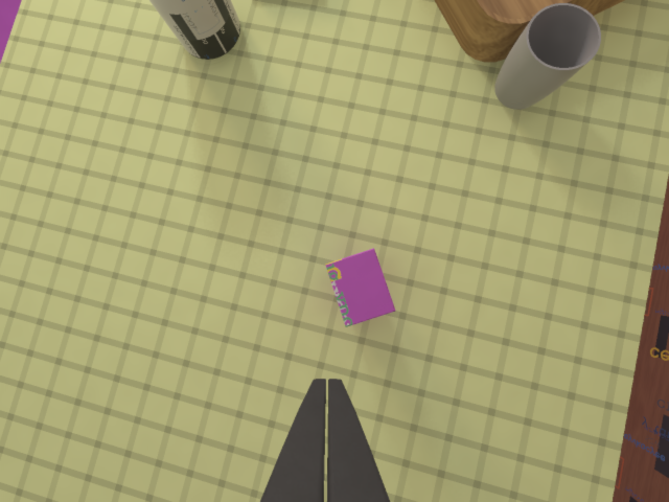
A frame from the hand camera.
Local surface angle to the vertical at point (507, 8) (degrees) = 90
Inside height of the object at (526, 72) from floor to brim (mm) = 60
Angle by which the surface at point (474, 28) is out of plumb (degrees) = 0
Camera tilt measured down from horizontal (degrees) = 84
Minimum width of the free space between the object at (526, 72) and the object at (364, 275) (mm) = 196
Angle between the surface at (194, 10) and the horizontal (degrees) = 90
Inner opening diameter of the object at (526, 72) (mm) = 52
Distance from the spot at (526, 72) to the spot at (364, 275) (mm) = 219
